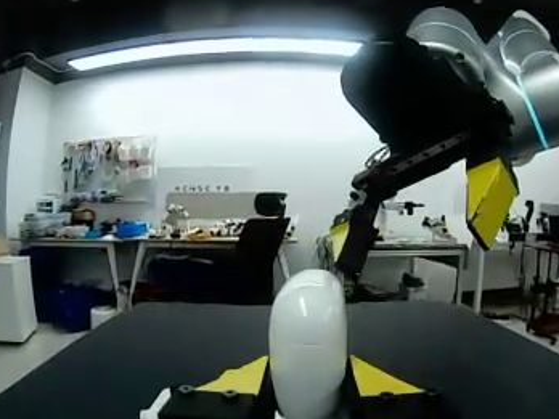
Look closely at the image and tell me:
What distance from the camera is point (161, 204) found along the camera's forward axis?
3125mm

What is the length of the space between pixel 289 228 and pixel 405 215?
1.021 meters

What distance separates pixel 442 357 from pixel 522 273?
324.8cm

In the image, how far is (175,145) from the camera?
3170mm

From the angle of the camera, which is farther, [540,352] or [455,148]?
[540,352]

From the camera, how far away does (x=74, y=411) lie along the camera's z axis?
243mm

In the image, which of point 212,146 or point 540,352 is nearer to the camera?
point 540,352

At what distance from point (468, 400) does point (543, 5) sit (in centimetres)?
413.0

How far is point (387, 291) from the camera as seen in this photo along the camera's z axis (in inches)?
117.78

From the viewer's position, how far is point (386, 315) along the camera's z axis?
0.594m

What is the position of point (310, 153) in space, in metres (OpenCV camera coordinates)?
(0.287, -0.527, 3.137)

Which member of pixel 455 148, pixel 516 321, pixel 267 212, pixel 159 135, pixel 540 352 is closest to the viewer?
pixel 455 148

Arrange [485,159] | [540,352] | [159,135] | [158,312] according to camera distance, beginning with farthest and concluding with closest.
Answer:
[159,135] > [158,312] > [540,352] > [485,159]

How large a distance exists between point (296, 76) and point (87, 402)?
3331mm

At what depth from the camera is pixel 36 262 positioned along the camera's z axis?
2512 mm

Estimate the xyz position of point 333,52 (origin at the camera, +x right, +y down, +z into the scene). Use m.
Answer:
(0.463, -1.458, 2.862)

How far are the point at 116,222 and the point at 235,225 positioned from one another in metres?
1.287

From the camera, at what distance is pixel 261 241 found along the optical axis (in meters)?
2.079

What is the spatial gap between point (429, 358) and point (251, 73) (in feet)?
10.755

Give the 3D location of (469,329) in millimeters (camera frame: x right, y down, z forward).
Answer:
(315, 199, 475)

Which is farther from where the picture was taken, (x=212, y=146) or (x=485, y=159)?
(x=212, y=146)

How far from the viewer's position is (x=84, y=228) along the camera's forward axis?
2.762 m

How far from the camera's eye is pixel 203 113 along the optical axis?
3.191 metres
